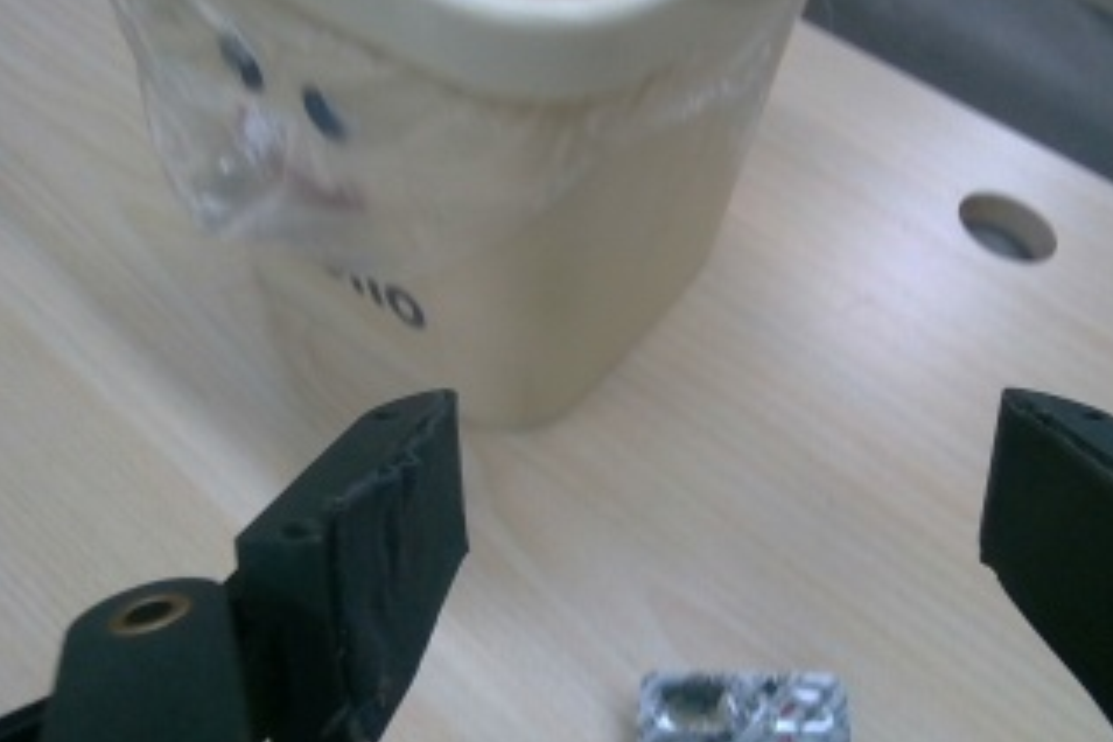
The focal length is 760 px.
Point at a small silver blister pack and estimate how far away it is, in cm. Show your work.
Location: (747, 740)
Endpoints: (638, 735), (848, 735)
Span in the image = 848 − 638 = 210 px
Real span ≈ 5.5 cm
Depth = focal length × real span ÷ span in the image = 760 × 5.5 ÷ 210 = 19.9 cm
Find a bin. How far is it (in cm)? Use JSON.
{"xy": [509, 257], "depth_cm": 18.0}
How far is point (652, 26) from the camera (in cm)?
14.7
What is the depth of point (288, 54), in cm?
16.4
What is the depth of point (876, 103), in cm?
41.3
